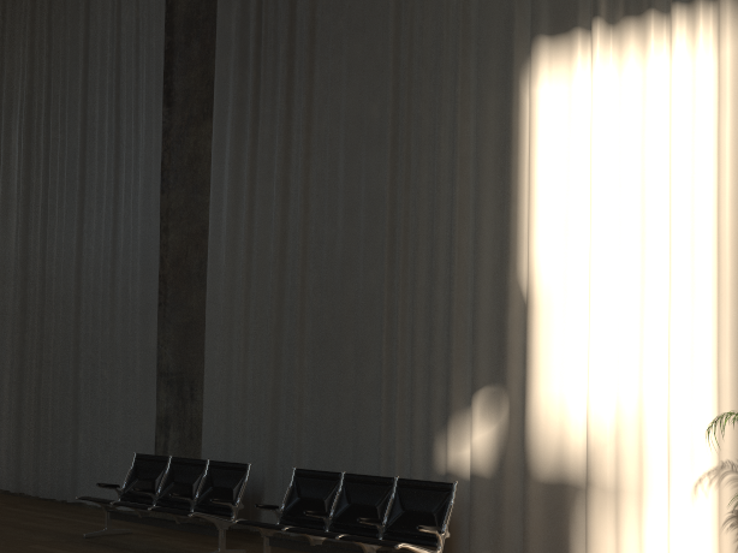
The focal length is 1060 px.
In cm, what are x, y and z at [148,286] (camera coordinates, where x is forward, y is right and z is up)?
(1220, -254, -12)

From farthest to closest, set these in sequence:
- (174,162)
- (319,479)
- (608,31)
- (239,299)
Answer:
(174,162) > (239,299) > (319,479) > (608,31)

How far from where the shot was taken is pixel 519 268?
8763 millimetres

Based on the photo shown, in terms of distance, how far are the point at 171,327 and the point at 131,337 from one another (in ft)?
1.86

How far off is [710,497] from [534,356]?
178 cm

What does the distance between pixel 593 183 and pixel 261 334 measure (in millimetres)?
4026

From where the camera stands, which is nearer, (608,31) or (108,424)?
(608,31)

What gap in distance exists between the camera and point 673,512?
7555mm

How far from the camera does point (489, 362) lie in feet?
29.0

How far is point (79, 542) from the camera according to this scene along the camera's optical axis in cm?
1003

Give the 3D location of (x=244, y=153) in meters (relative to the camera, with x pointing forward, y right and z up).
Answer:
(11.33, -1.32, 1.30)

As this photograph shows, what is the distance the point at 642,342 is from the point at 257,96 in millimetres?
5163

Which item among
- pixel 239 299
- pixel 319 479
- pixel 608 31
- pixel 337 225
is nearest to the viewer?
pixel 608 31

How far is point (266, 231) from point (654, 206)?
433 cm

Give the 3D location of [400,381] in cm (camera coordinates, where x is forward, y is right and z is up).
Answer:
(943, 29, -95)

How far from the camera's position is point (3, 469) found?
1406cm

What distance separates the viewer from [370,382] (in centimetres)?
973

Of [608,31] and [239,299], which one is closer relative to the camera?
[608,31]

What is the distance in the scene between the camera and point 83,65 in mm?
13412

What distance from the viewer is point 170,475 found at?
1035 cm

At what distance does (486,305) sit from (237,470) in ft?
9.29

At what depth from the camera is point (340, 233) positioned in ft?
33.3
